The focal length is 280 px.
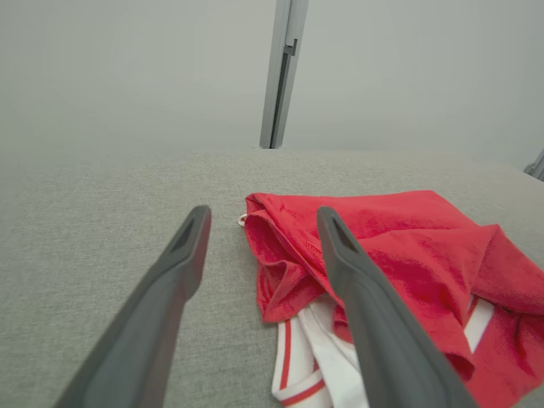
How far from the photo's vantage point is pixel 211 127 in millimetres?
680

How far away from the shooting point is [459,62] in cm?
72.6

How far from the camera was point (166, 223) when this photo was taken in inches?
9.67

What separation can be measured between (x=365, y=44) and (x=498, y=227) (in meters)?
0.62

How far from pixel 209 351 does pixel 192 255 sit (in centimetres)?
11.3

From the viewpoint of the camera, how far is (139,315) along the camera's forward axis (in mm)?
63

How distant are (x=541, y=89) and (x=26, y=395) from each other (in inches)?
51.11

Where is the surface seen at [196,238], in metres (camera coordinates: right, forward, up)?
(-0.023, 0.085, -0.011)

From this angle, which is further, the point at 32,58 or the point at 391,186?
the point at 32,58

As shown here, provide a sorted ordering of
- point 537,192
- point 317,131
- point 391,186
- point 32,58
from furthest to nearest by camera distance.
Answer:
point 317,131 > point 32,58 > point 537,192 > point 391,186

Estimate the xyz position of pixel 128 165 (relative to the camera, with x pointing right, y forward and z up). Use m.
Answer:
(-0.173, 0.332, 0.046)

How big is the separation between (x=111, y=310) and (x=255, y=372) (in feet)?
0.32

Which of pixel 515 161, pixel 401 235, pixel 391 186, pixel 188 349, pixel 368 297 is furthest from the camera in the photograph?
pixel 515 161

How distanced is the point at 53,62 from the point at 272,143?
0.51 meters

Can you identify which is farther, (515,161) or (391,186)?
(515,161)

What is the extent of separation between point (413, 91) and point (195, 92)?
0.58 m

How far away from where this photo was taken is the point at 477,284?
0.18 meters

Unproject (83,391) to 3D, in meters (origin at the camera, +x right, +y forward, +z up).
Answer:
(-0.034, 0.049, -0.034)

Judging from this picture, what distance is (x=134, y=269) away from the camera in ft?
0.66

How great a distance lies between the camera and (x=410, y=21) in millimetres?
639

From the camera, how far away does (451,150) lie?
902 millimetres

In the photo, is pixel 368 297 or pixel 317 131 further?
pixel 317 131

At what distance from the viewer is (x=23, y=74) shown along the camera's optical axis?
0.53m
